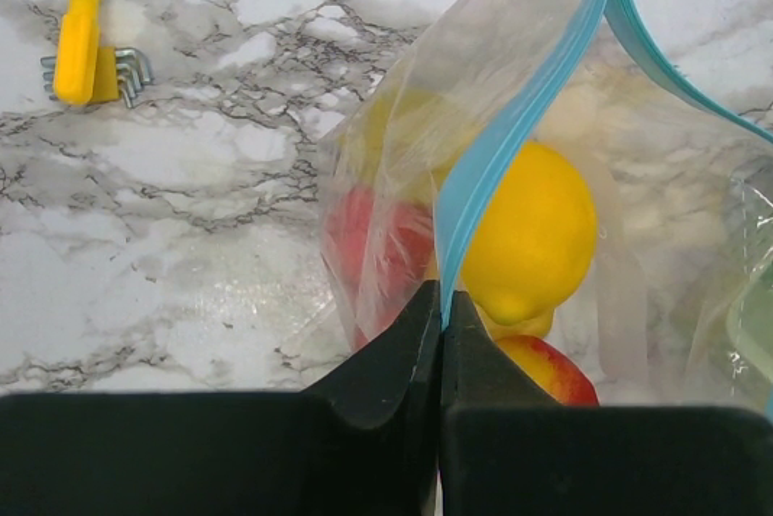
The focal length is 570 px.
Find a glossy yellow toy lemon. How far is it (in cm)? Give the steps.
Position in the image: (531, 248)
Opposite edges: (496, 321), (573, 167)
Span in pixels = √((573 - 496)² + (321 - 167)²) = 172 px
Real span ≈ 7.5 cm
Distance = focal length · real span / span in pixels = 570 · 7.5 / 172 = 24.9 cm
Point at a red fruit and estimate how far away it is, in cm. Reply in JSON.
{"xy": [547, 367], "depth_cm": 23.8}
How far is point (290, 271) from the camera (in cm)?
35.2
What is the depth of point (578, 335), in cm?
37.1
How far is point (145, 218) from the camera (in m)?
0.344
